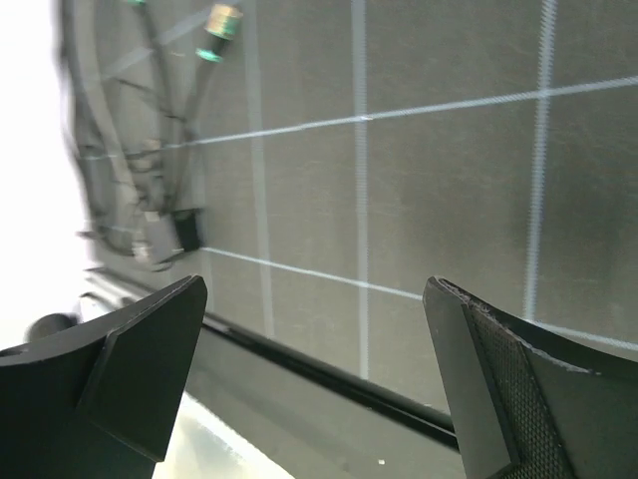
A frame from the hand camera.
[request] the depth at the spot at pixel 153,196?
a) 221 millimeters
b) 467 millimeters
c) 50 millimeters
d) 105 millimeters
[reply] b) 467 millimeters
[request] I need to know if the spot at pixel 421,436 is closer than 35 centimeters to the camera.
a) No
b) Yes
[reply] b) Yes
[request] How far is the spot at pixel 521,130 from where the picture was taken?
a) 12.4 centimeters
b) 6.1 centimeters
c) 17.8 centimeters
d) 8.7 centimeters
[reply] c) 17.8 centimeters
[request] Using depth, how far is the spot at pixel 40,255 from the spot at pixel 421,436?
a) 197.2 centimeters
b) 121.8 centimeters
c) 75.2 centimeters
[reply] c) 75.2 centimeters
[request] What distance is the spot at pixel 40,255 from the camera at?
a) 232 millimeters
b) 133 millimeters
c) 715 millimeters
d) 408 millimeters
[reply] c) 715 millimeters
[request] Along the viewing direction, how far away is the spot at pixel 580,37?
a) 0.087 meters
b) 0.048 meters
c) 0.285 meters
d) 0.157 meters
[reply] d) 0.157 meters
